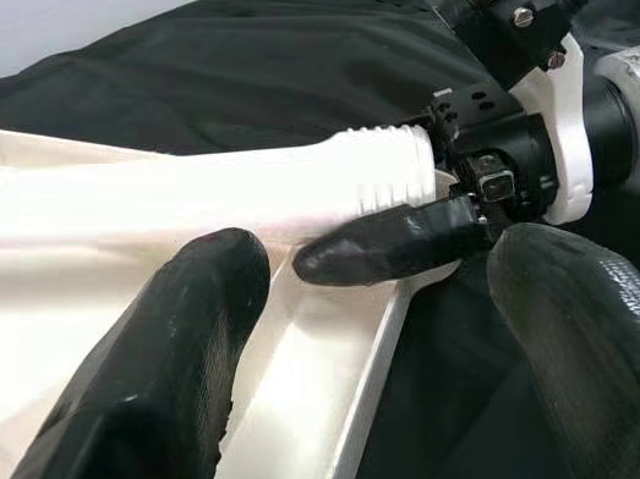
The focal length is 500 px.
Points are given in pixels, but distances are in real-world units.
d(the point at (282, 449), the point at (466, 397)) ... 70 millimetres
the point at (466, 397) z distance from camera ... 187 millimetres
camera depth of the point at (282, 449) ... 177 millimetres
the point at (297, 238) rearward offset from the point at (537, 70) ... 31 millimetres
